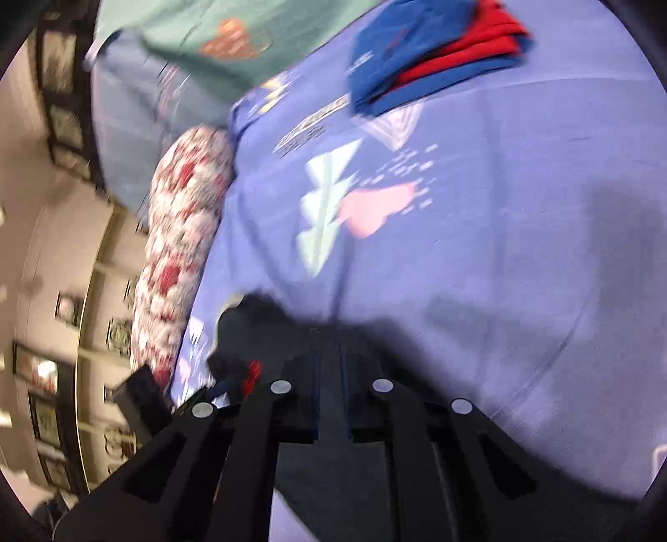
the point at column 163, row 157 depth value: 62cm
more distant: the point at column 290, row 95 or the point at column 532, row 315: The point at column 290, row 95
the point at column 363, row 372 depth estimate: 9cm
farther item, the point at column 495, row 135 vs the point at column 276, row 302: The point at column 276, row 302
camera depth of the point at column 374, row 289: 21cm
